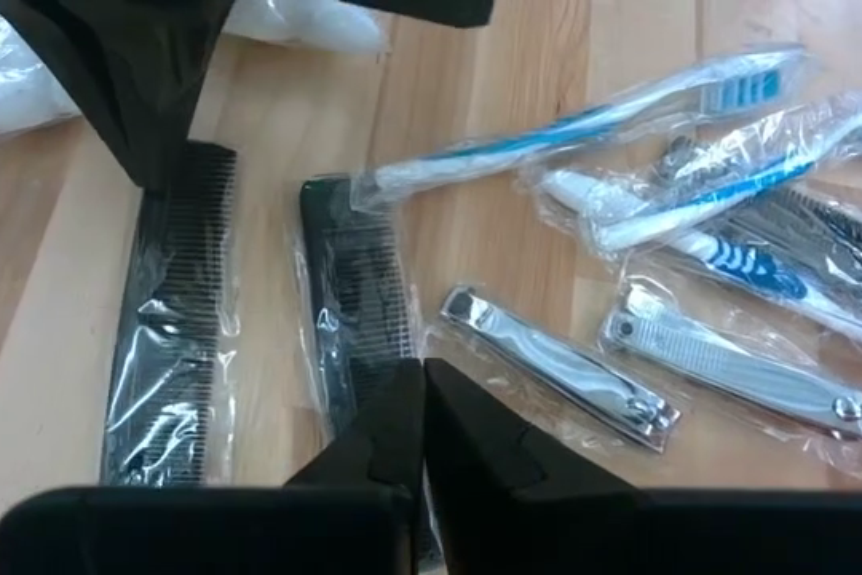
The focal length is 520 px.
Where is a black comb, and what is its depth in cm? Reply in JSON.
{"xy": [157, 454], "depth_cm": 14.9}
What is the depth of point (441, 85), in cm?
19.2
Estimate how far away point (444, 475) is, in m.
0.084
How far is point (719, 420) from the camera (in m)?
0.164
